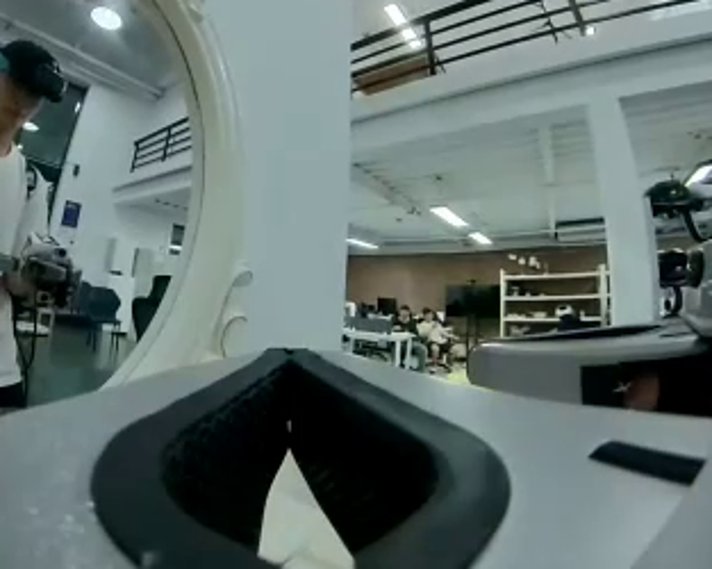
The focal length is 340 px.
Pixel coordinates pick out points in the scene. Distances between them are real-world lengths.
Measured point to point, the spot at column 196, row 406 and the spot at column 503, row 96 are two hundred sixty-eight centimetres apart.
Out of the spot at column 146, row 388 and the spot at column 203, row 235, closest to the camera is the spot at column 146, row 388.
From where the picture was taken, the spot at column 437, row 124 is about two hundred forty-one centimetres away.
